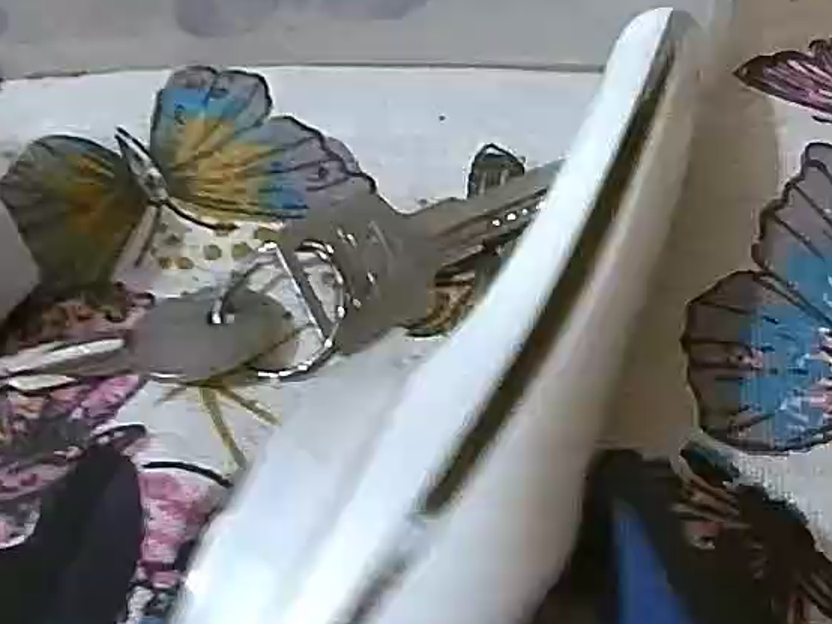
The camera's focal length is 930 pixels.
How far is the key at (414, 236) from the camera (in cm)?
17.0
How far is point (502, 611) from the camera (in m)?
0.095
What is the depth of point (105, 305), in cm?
16.1
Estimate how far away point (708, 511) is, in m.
0.120
